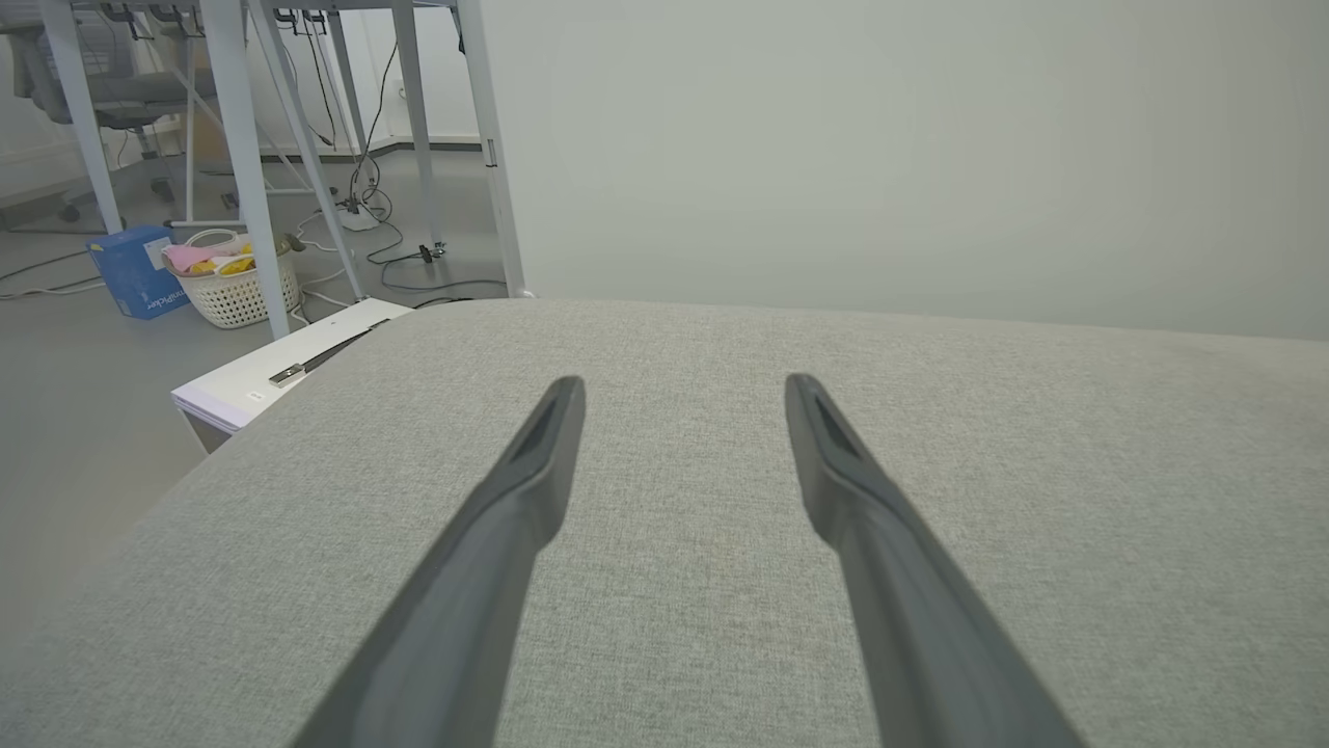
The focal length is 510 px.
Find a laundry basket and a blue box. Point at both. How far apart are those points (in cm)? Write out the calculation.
Laundry basket: at (231, 281), depth ~ 114.9 cm
Blue box: at (130, 272), depth ~ 121.8 cm
Offset across the image ~ 34.5 cm
Depth offset = 121.8 - 114.9 = 6.9 cm
Straight-line distance = sqrt(offset across the image**2 + depth offset**2) = sqrt(34.5**2 + 6.9**2) = 35.2 cm
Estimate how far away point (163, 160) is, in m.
2.126
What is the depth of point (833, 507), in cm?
7.8
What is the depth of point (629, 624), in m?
0.206
